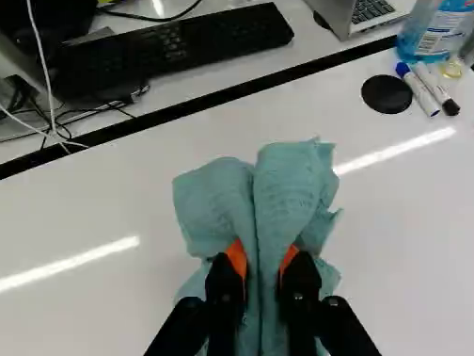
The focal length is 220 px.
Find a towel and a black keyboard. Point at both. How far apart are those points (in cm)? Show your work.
Towel: pixel (271, 203), depth ≈ 12.7 cm
Black keyboard: pixel (123, 59), depth ≈ 40.2 cm
Difference in the image plane ≈ 36.9 cm
Depth difference = 40.2 − 12.7 = 27.5 cm
Total distance = √(difference in the image plane² + depth difference²) = √(36.9² + 27.5²) = 46.0 cm
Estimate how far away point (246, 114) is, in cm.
40.0
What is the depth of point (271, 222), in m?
0.124
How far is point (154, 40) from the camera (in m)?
0.418
